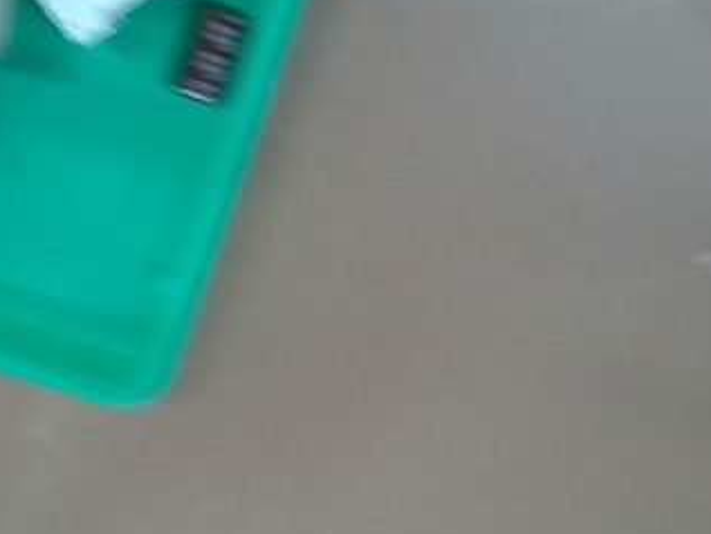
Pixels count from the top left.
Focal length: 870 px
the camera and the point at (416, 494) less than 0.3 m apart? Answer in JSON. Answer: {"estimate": false}
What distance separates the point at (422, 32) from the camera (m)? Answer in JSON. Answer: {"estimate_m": 0.492}
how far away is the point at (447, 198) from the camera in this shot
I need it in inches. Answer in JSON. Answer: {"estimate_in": 21.1}
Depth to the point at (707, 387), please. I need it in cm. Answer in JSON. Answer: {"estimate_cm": 60.6}
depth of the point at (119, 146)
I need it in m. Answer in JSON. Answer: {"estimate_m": 0.505}
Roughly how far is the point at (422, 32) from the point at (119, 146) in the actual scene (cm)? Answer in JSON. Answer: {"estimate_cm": 18.7}
